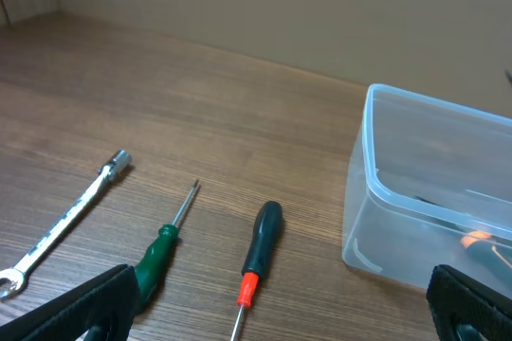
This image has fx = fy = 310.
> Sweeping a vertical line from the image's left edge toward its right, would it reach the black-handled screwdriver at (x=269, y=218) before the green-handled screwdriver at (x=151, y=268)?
No
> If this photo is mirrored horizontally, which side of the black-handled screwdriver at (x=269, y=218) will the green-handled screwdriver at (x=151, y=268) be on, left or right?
Right
